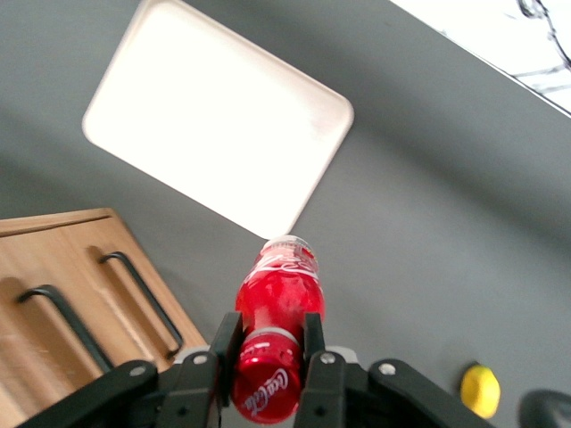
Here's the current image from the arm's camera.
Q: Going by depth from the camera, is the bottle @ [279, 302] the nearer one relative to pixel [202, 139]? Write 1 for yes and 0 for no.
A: 1
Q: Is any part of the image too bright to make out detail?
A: Yes, the pale tray's surface and the top right corner look washed out.
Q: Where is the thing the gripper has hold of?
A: The red bottle is between the two black gripper fingers.
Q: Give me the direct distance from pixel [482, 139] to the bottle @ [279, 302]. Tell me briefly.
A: Estimated: 56.2 cm.
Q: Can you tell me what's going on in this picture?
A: A black gripper holds a red Coca-Cola bottle over a grey surface, with a pale rectangular tray, a wooden piece with two dark handles and a small yellow object around it.
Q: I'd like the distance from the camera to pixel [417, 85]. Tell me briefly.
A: 56.5 cm.
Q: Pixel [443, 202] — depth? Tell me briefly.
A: 58.7 cm or so.
